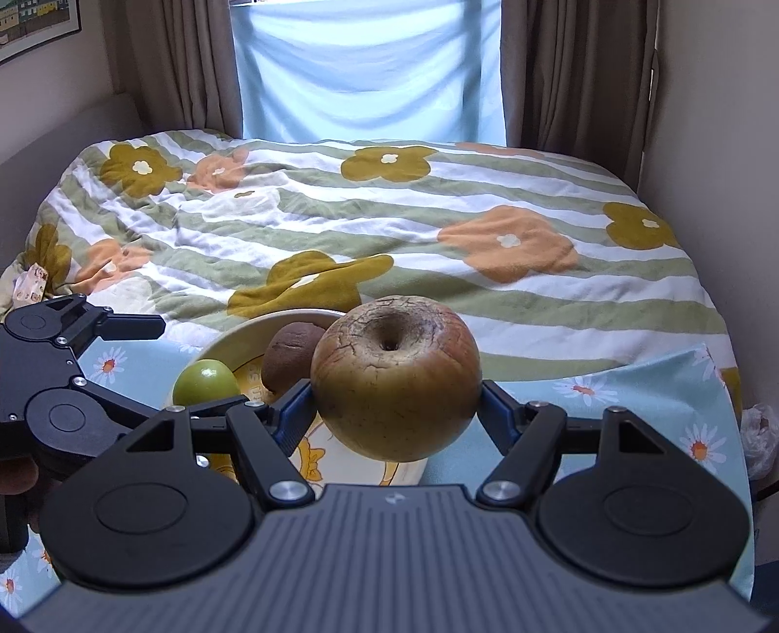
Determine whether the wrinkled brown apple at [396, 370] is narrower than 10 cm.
yes

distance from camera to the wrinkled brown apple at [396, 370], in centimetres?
11.1 cm

